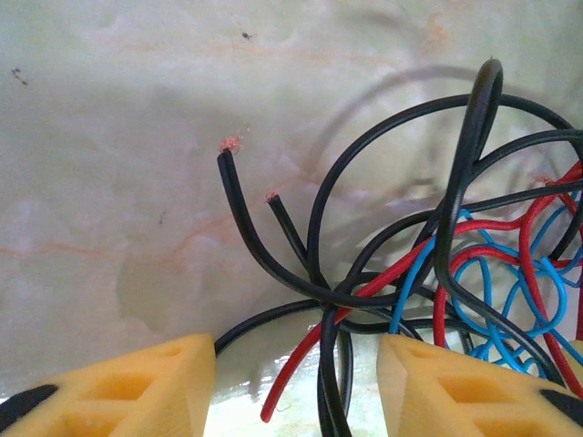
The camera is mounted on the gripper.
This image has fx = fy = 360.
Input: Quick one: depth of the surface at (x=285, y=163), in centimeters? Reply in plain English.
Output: 10.2 cm.
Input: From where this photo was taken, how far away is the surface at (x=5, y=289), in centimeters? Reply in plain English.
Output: Maybe 7.9 cm.
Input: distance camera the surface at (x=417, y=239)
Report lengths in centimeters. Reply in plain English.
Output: It's roughly 11.3 cm from the lens.
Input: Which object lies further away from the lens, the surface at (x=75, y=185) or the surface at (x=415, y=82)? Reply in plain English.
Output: That would be the surface at (x=415, y=82).
